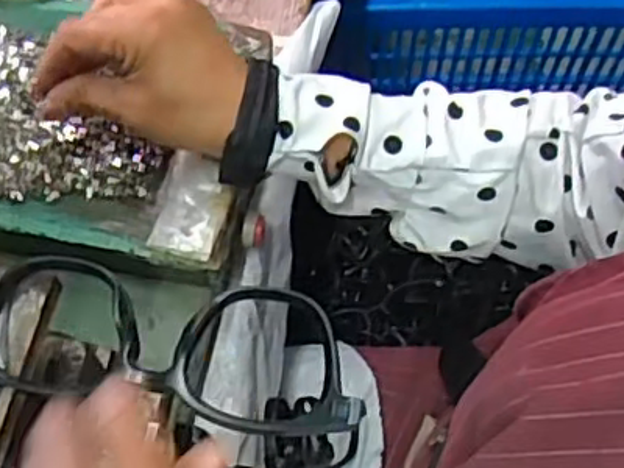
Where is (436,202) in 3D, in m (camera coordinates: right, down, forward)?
(0.063, -0.016, 0.453)

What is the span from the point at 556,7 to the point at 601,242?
0.675m

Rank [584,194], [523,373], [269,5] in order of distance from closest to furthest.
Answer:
1. [523,373]
2. [584,194]
3. [269,5]

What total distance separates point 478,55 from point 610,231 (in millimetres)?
751

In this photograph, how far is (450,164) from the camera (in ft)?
1.431

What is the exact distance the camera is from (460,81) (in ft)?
3.907

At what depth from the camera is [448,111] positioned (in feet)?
1.470

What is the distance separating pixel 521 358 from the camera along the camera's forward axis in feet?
1.075

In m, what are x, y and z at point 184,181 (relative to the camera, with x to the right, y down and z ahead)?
(-0.067, -0.027, 0.466)

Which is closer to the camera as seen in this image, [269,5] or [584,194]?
[584,194]

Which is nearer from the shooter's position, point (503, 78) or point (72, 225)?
point (72, 225)

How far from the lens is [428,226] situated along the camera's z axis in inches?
18.33

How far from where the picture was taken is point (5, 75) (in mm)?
501

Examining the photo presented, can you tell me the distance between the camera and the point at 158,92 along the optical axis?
420 mm

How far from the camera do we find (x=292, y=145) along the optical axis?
0.432m

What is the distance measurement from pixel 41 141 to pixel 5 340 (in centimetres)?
20.1

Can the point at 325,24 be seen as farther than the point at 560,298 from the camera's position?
Yes

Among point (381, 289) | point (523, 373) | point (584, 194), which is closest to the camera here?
point (523, 373)

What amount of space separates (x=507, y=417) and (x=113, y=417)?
0.137 metres

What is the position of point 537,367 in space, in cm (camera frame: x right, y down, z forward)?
(8.0, 4.7, 31.6)

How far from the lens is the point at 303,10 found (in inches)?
23.91

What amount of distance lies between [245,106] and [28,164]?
0.423 feet

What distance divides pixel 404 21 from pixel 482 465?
81.8 centimetres
